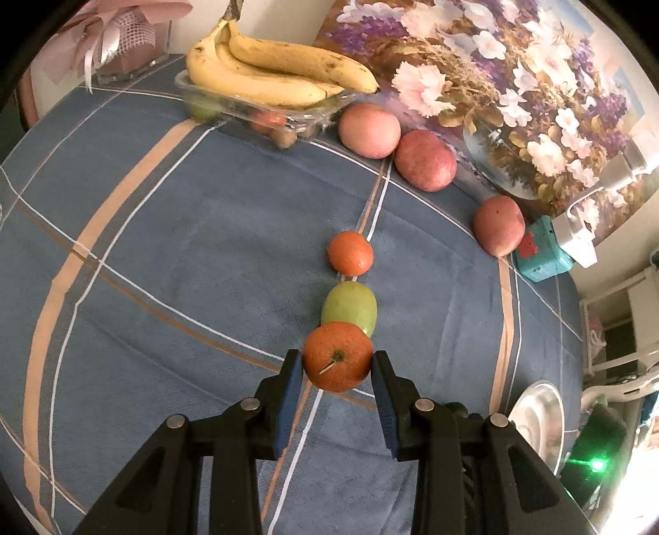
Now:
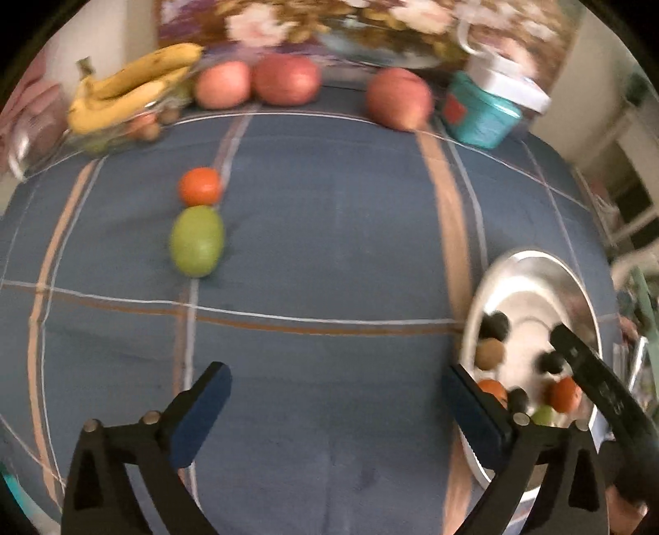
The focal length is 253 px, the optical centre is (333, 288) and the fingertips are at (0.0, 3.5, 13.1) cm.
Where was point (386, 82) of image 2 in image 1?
[504, 214]
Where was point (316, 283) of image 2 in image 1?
[423, 383]
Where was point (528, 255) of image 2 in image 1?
[542, 387]
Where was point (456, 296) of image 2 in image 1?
[492, 406]
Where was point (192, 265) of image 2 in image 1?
[352, 347]
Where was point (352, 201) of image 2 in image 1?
[456, 318]
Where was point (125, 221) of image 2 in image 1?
[242, 238]
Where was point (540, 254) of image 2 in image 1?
[548, 386]
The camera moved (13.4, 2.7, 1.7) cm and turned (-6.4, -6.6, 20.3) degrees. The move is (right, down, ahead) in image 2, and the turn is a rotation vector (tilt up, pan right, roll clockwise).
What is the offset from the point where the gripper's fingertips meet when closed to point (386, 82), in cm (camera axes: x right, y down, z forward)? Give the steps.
Same point in image 1: (504, 214)
Lens distortion: too large to triangulate
Depth by eye ~ 19.6 cm
Right of the camera ~ 5.6 cm
Down from the camera ~ -21.7 cm
Offset = (right, down, depth) - fingertips = (5.6, -21.7, 19.6) - (0.0, 3.5, 13.1) = (5.6, -25.2, 6.5) cm
If I closed now, would that point be between the fingertips? no
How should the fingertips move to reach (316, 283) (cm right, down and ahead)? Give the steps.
Same point in image 1: (423, 383)
Lens distortion: too large to triangulate
Depth by eye ~ 18.0 cm
Right of the camera = (x - centre x) * depth / focal length = (316 - 333) * 18.0 / 253 = -1.2 cm
Down from the camera = (y - centre y) * depth / focal length = (283 - 288) * 18.0 / 253 = -0.4 cm
Offset = (right, down, depth) - fingertips = (-1.2, -0.4, 18.0) - (0.0, 3.5, 13.1) = (-1.2, -3.9, 4.9) cm
If I closed now, would that point be between the fingertips? no
